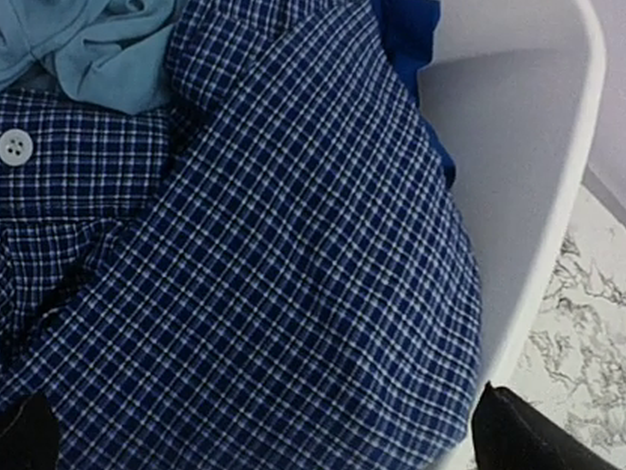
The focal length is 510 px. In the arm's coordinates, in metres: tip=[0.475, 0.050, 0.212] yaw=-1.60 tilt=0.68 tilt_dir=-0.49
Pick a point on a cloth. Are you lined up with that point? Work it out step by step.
Cloth: at (246, 338)
Going straight down, the gripper lands at: (208, 373)
Offset right in the picture: about 0.012 m
Offset up in the picture: about 0.010 m
Picture right, in the arm's axes = (cos(yaw), sin(yaw)) = (cos(-1.60), sin(-1.60)) = (-0.029, -1.000)
Picture up, in the arm's axes = (-sin(yaw), cos(yaw)) = (1.000, -0.029)
Move = offset right * picture right + offset up * picture up = 0.012 * (-0.029, -1.000) + 0.010 * (1.000, -0.029) = (0.010, -0.012) m
Goal = tip + move = (0.475, 0.050) + (0.010, -0.012) = (0.485, 0.038) m
Length of the move = sqrt(0.010^2 + (-0.012)^2) = 0.016 m
Lined up (within 0.02 m)? 0.016 < 0.02, so yes
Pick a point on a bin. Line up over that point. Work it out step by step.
Bin: at (513, 82)
Going straight down, the gripper lands at: (208, 373)
Offset right in the picture: about 0.166 m
Offset up in the picture: about 0.115 m
Picture right, in the arm's axes = (cos(yaw), sin(yaw)) = (cos(-1.60), sin(-1.60)) = (-0.029, -1.000)
Picture up, in the arm's axes = (-sin(yaw), cos(yaw)) = (1.000, -0.029)
Move = offset right * picture right + offset up * picture up = 0.166 * (-0.029, -1.000) + 0.115 * (1.000, -0.029) = (0.110, -0.169) m
Goal = tip + move = (0.475, 0.050) + (0.110, -0.169) = (0.585, -0.119) m
Length of the move = sqrt(0.110^2 + (-0.169)^2) = 0.202 m
Already lined up (within 0.02 m)? 0.202 >= 0.02, so no
